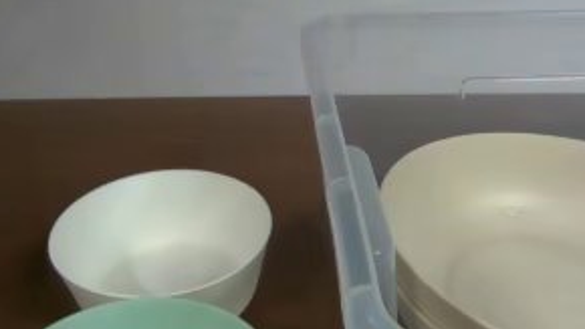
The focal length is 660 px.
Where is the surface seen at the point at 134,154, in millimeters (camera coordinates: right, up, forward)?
(-128, 8, 535)

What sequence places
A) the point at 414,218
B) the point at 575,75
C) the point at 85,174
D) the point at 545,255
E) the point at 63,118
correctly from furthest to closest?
1. the point at 63,118
2. the point at 85,174
3. the point at 575,75
4. the point at 545,255
5. the point at 414,218

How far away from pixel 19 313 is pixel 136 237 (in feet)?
0.254

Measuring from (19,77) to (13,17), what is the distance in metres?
0.060

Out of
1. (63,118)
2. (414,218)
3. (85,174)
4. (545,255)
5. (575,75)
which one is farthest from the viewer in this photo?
(63,118)

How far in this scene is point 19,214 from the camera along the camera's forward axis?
0.458 metres

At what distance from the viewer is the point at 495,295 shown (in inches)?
13.48

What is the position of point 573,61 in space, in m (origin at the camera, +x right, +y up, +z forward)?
(0.170, 0.062, 0.393)

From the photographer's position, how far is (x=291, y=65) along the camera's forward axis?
623 mm

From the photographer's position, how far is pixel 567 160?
387 mm

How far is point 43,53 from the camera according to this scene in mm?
625

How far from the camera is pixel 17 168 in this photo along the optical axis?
0.519 meters

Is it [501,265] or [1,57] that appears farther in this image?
[1,57]

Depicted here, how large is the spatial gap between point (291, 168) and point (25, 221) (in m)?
0.195

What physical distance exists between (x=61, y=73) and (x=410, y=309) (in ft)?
1.546

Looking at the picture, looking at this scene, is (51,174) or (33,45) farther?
(33,45)

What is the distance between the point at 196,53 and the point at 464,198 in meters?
0.334

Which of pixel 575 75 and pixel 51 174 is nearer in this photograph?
pixel 575 75

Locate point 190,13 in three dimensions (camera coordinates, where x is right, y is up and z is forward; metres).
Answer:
(-0.093, 0.138, 0.603)

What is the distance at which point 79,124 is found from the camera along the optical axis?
0.590m

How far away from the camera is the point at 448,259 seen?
35.1 cm

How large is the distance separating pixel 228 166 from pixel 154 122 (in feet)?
0.373

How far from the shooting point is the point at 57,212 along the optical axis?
1.508 feet
